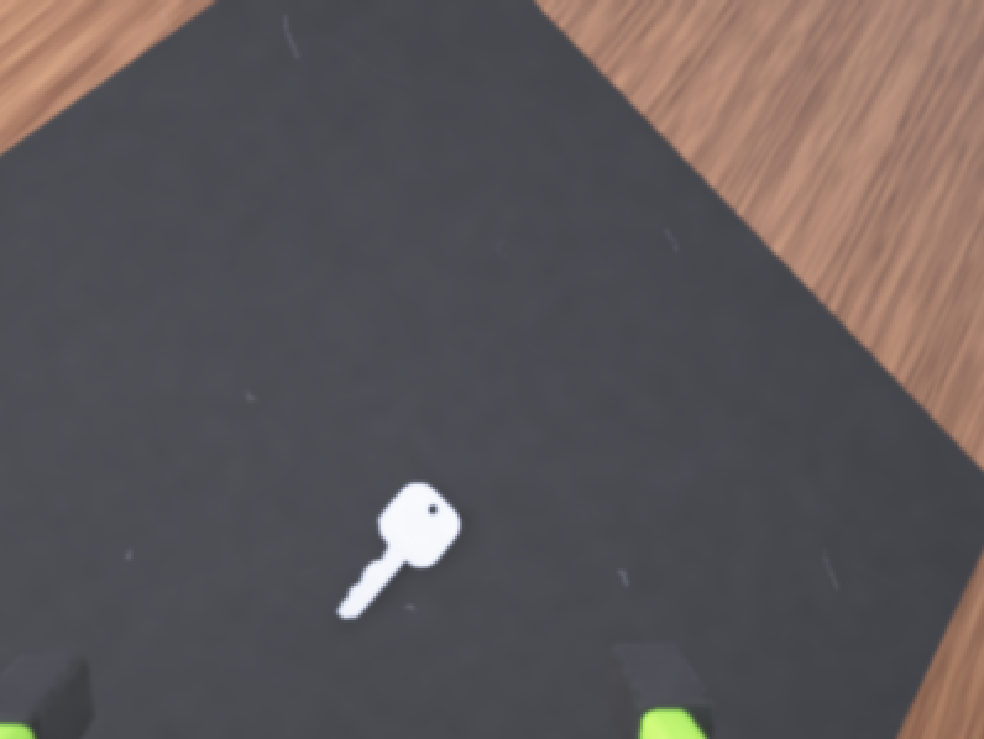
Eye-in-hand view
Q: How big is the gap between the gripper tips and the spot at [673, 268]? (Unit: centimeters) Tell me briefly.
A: Estimated at 25.7 centimeters.
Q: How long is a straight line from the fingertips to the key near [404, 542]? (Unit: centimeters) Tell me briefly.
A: Something like 14.7 centimeters.
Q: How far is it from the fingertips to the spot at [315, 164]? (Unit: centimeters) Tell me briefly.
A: Something like 21.3 centimeters.
